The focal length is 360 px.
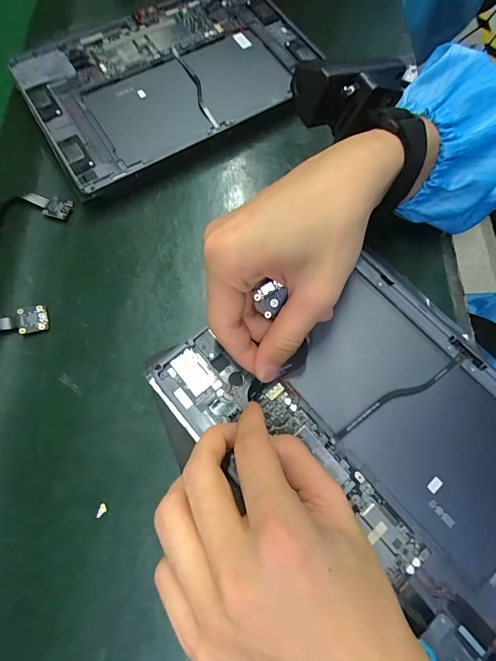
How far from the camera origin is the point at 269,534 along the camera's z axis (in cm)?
13.6

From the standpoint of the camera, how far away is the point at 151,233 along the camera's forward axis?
0.953 feet

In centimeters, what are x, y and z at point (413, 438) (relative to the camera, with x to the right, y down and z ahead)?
(10.4, 6.7, 22.5)

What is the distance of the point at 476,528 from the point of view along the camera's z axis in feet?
0.681

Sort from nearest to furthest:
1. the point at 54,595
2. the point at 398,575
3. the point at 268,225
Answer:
the point at 268,225, the point at 398,575, the point at 54,595

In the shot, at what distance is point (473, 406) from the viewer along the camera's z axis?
228mm

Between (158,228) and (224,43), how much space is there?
0.672ft

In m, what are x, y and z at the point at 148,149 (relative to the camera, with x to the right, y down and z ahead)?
(-0.083, -0.152, 0.292)

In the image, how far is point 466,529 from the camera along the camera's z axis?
0.207 m

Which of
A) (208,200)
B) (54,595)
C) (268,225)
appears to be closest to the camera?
(268,225)

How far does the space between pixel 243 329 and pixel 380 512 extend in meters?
0.131

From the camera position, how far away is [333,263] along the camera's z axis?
0.609 ft

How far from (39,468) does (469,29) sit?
3.350 ft

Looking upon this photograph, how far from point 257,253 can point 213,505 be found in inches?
4.59

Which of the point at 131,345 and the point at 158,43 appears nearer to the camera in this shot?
the point at 131,345

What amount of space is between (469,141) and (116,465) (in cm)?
30.8

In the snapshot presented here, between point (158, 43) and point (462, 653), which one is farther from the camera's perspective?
point (158, 43)

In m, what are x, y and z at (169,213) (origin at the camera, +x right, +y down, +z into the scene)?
(-0.066, -0.098, 0.293)

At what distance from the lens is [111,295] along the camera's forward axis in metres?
0.273

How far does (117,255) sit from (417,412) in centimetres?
24.6

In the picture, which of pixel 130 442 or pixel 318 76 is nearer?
pixel 318 76

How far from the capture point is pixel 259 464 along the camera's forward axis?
0.535ft

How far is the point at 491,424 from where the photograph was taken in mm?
225
